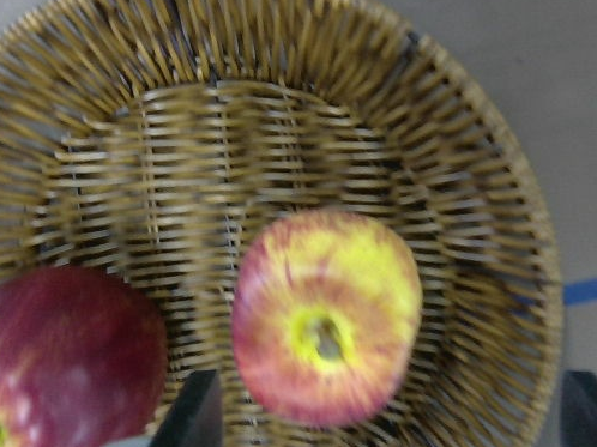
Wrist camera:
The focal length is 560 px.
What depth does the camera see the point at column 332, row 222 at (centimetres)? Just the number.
18.6
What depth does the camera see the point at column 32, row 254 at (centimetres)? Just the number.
24.2
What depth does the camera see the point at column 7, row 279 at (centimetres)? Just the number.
24.0
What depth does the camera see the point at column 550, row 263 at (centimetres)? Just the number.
20.0
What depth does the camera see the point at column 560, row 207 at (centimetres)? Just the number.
22.8
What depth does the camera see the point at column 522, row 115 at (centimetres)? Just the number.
22.2
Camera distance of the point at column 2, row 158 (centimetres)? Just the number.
22.6
